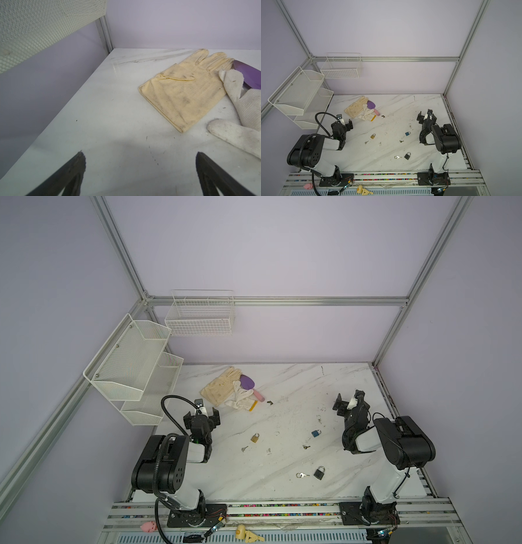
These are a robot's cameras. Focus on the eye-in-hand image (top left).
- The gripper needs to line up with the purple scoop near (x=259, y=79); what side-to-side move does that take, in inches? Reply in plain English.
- In the left-right direction, the purple scoop near (x=259, y=79) is displaced from the claw by 9.7 in right.
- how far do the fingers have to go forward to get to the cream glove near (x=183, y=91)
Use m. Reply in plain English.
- The axial distance from the jaws to the cream glove near (x=183, y=91) is 0.154 m.
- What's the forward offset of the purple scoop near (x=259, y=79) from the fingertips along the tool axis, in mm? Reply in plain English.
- Looking down the gripper's axis, the fingertips are behind the purple scoop near (x=259, y=79) by 154 mm.
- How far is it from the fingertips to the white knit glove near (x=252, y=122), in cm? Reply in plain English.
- Measured at the fingertips, my distance to the white knit glove near (x=252, y=122) is 18.0 cm.
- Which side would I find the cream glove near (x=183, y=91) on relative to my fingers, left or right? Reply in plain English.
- The cream glove near (x=183, y=91) lies to the gripper's right.
